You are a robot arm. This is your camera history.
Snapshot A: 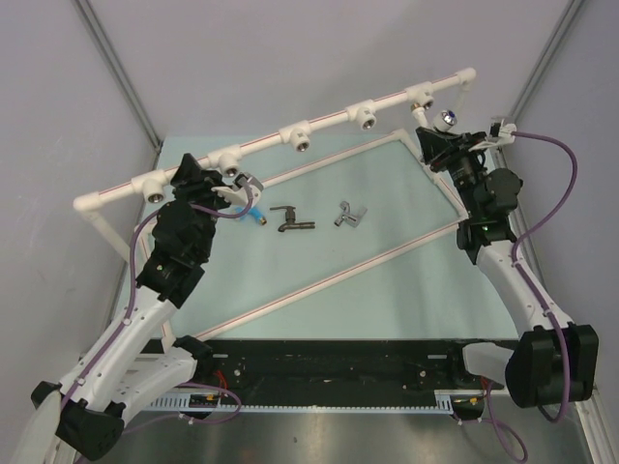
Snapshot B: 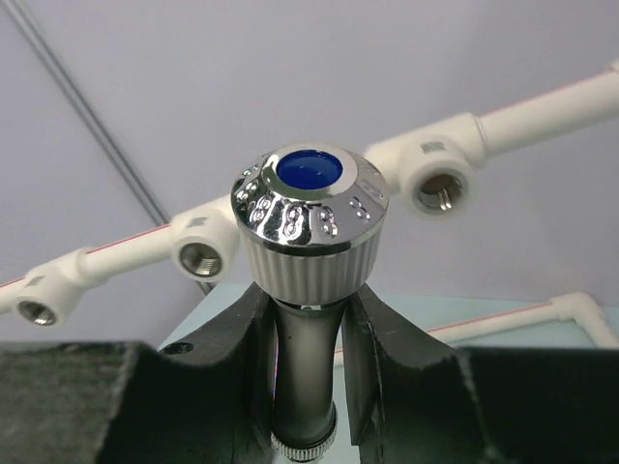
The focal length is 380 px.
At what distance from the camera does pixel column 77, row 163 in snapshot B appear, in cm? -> 80.2
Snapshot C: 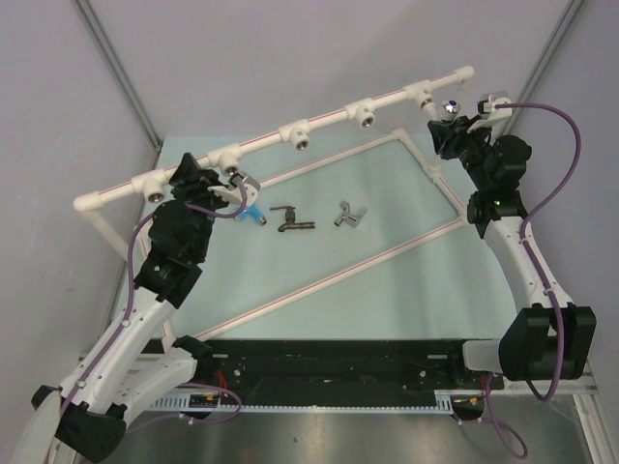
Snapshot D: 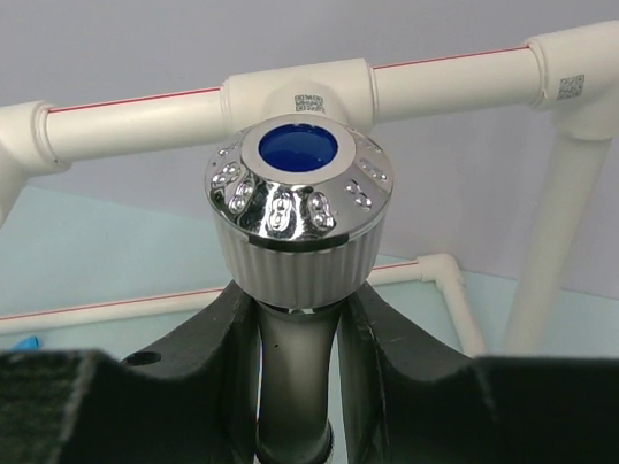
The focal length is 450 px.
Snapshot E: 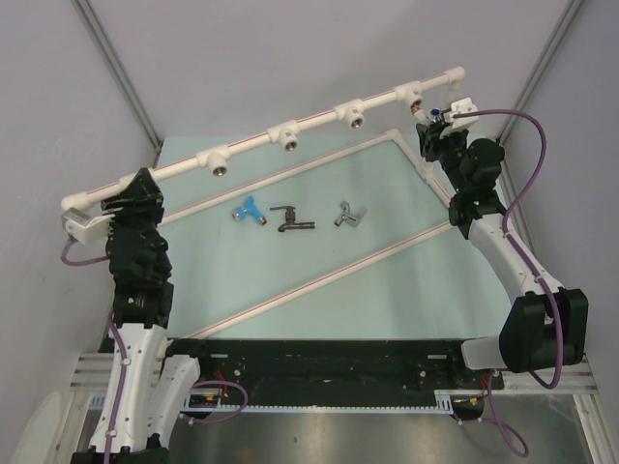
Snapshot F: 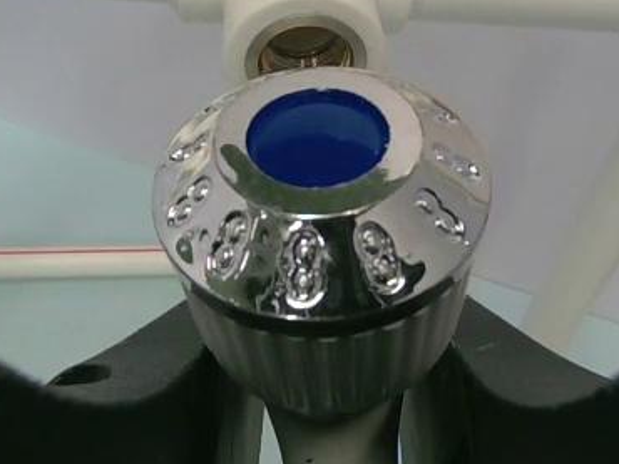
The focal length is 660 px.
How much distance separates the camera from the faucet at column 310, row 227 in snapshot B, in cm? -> 8.2
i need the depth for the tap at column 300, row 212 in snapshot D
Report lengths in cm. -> 8.2
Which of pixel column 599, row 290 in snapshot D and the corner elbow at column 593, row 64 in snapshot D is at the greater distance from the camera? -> pixel column 599, row 290 in snapshot D
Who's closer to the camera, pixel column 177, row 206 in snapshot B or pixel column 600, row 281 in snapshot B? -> pixel column 600, row 281 in snapshot B
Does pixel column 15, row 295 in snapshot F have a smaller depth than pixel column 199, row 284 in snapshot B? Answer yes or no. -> Yes.
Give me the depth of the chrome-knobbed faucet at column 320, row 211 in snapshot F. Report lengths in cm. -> 6.9
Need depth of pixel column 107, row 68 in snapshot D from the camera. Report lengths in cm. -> 58.0
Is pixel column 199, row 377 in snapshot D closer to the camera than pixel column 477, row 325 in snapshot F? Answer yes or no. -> Yes.
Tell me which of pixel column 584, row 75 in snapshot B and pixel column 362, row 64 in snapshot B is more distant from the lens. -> pixel column 362, row 64 in snapshot B
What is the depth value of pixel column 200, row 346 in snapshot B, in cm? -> 7.6
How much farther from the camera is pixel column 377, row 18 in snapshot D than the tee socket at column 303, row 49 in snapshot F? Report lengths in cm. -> 26.6
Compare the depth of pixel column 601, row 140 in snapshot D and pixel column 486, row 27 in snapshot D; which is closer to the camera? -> pixel column 601, row 140 in snapshot D
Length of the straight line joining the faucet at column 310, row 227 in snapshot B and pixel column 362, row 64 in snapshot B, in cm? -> 45.4
